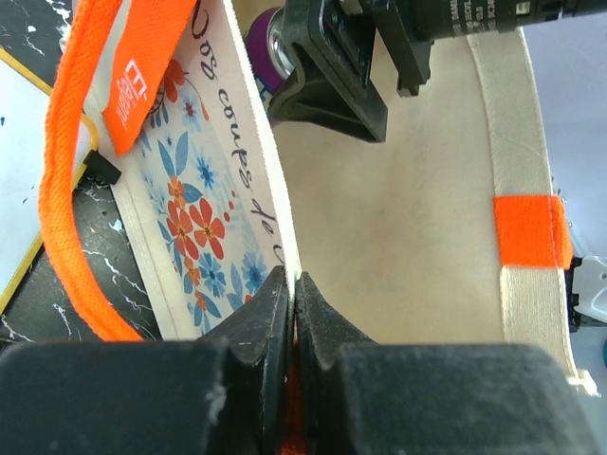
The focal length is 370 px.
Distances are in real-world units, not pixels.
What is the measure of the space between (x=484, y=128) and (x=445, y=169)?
3.0 cm

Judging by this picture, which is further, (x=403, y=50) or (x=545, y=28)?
(x=545, y=28)

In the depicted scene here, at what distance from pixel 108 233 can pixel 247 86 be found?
0.239m

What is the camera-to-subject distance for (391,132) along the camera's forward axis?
9.44 inches

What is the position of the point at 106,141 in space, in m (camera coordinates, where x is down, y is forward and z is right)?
(-0.070, 0.292, -0.150)

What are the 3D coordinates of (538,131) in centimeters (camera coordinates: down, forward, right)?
(-5.1, 18.9, 12.4)

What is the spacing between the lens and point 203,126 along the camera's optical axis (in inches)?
6.77

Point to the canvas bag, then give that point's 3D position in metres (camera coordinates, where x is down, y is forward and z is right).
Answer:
[398, 218], at (-0.008, 0.248, 0.068)

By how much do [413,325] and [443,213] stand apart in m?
0.077

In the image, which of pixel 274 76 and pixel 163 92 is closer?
pixel 163 92

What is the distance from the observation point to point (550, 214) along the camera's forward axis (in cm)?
18.7

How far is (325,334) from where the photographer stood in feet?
0.271

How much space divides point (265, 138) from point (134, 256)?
0.773 feet

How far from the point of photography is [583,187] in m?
0.652

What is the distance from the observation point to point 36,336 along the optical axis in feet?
0.919

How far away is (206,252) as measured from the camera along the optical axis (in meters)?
0.228

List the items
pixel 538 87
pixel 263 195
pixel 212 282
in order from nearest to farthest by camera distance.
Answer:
pixel 263 195 → pixel 212 282 → pixel 538 87

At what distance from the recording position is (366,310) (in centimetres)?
27.0
